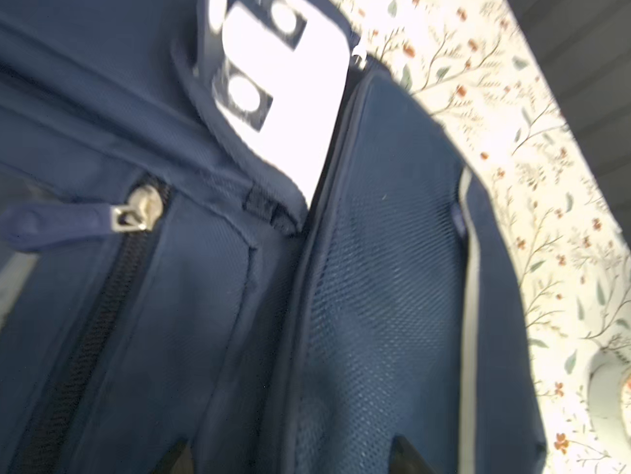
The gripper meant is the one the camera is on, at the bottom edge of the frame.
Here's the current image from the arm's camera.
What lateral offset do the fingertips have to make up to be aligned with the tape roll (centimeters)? Something like 34.7 cm right.
